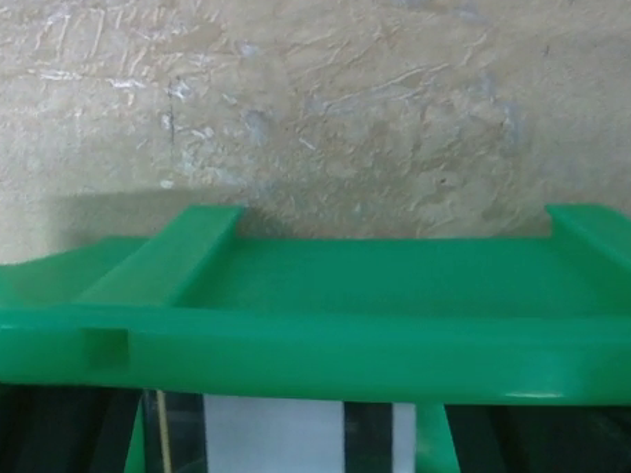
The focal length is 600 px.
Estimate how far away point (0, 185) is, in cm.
16.0
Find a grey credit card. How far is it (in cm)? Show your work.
Location: (241, 453)
Endpoints: (146, 450), (414, 450)
Size in the image = 414 - 146 = 268 px
Real size ≈ 7.1 cm
Distance = focal length · real size / size in the image = 600 · 7.1 / 268 = 15.9 cm
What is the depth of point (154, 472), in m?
0.156
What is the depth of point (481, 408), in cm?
11.3
